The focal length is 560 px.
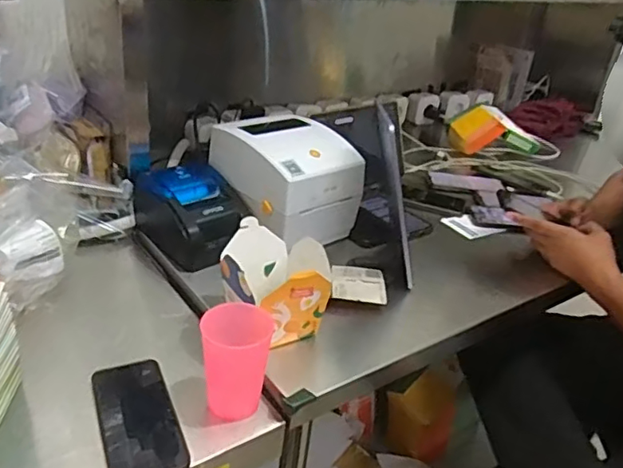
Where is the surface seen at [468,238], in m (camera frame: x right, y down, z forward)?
(0.286, 0.008, 1.036)

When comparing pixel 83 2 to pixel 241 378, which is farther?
pixel 83 2

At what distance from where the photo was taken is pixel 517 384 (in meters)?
0.971

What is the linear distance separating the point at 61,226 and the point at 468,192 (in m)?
0.807

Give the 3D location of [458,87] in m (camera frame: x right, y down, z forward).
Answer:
(0.454, -0.453, 1.756)

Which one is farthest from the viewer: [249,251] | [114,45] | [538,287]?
[538,287]

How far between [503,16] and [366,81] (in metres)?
0.519

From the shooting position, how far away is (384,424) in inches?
52.48

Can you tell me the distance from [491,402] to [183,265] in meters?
0.565

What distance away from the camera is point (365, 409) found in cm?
133.7

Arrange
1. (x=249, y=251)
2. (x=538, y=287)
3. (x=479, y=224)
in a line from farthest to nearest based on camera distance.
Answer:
(x=479, y=224) → (x=538, y=287) → (x=249, y=251)

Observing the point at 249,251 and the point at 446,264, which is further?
the point at 446,264

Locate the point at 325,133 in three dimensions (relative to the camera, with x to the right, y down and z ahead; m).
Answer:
(0.022, -0.168, 0.944)

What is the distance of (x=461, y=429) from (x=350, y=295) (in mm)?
759

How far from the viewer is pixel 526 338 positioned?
3.122ft

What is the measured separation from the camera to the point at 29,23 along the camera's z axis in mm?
1032

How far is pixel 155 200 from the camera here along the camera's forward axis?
90.1cm

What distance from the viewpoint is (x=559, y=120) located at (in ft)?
5.390

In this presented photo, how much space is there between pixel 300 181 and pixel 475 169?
648 millimetres

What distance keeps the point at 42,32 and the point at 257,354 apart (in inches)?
31.91

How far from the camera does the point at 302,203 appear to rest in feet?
2.805

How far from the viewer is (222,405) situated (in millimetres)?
628

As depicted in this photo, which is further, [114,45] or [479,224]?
[479,224]
